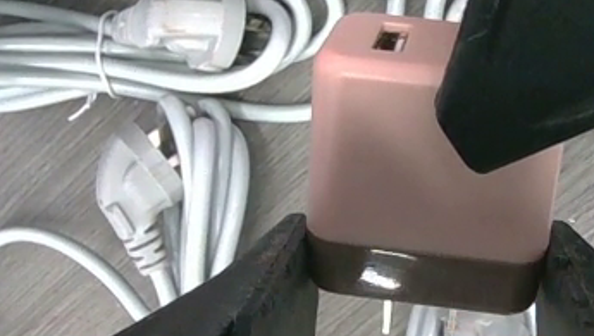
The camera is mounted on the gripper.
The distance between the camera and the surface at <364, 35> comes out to 11.9 cm.
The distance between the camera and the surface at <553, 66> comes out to 9.3 cm.
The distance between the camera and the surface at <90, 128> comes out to 34.2 cm.
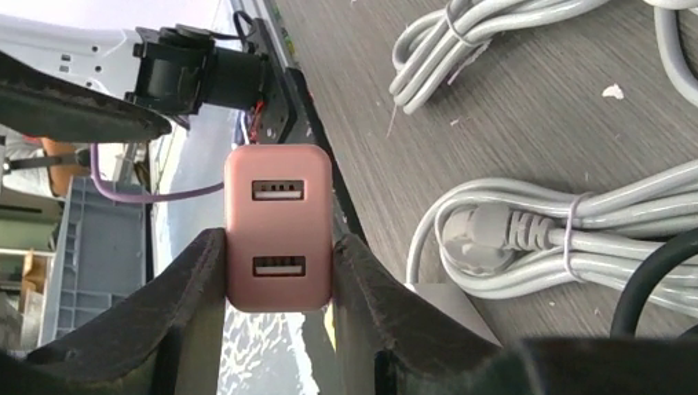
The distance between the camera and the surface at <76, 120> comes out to 18.5 cm.
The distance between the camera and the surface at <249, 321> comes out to 60.2 cm.
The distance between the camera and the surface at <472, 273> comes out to 29.2 cm.
